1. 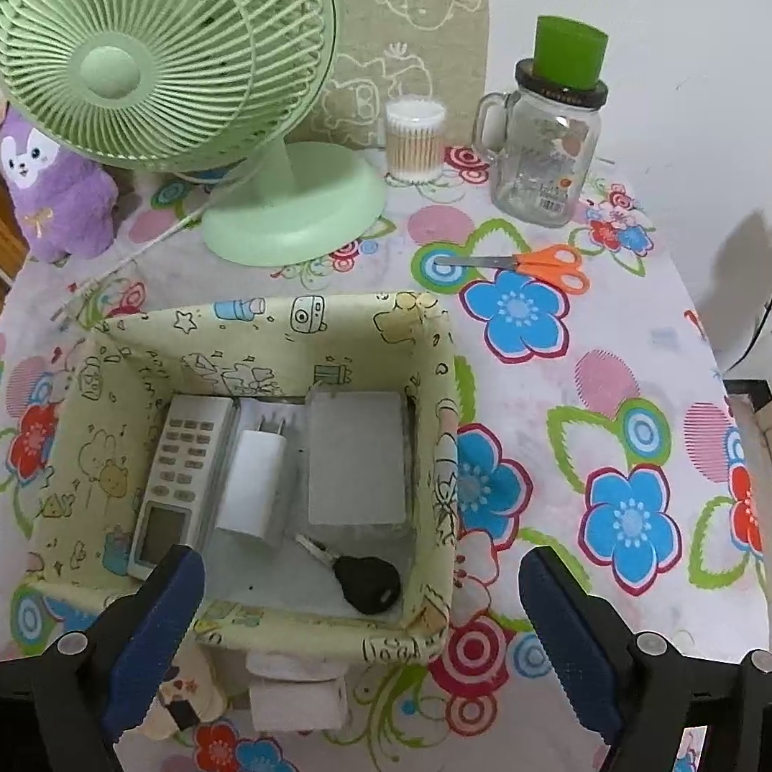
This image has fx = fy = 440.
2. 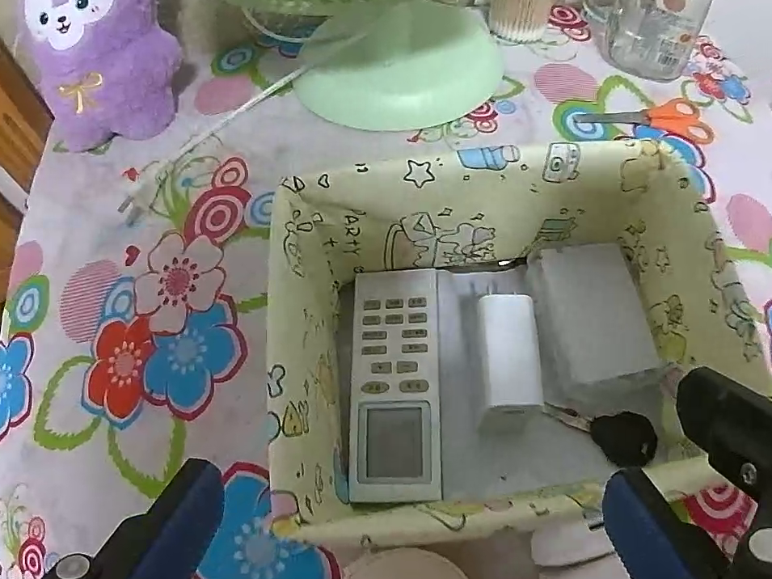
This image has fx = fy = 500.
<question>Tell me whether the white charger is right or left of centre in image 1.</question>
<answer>left</answer>
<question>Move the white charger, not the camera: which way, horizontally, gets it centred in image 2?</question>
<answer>left</answer>
